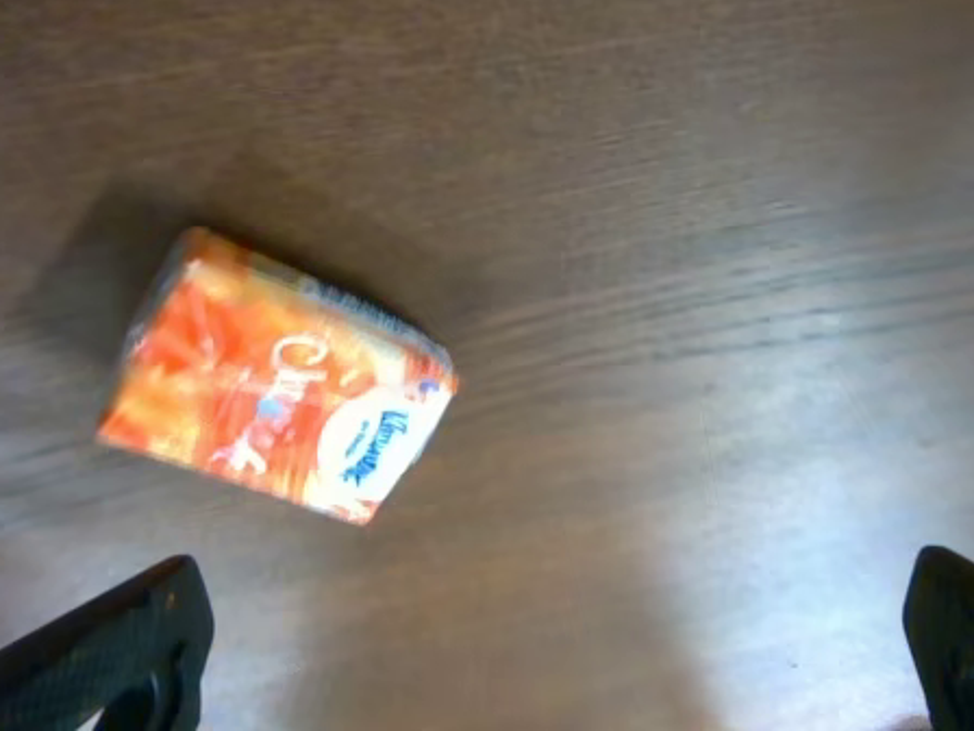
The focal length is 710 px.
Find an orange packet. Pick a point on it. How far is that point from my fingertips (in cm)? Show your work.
Where the fingertips would meet: pixel (557, 590), depth: about 9.5 cm
Orange packet: pixel (288, 390), depth: about 17.2 cm
Forward = object depth - fingertip depth = 17.2 - 9.5 = 7.7 cm
Right of the fingertips: about -6.7 cm
Down from the fingertips: about -2.2 cm
Total distance = sqrt(forward^2 + right^2 + down^2) = sqrt(7.7^2 + (-6.7)^2 + (-2.2)^2) = 10.4 cm
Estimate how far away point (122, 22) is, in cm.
14.5
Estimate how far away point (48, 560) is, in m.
0.216
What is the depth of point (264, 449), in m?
0.177
